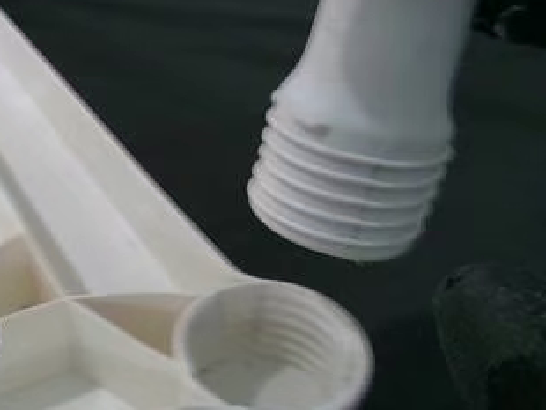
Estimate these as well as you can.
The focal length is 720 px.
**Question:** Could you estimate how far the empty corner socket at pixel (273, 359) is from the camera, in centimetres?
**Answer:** Approx. 22.7 cm.

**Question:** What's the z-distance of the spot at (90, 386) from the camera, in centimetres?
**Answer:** Approx. 21.4 cm.

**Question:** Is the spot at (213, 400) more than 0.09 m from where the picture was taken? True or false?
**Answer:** True.

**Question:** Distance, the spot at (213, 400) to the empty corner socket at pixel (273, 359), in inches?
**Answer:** Approx. 1.4 in.

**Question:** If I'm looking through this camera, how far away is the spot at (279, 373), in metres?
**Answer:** Approx. 0.224 m.

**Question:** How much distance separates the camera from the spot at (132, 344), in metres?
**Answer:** Approx. 0.209 m.

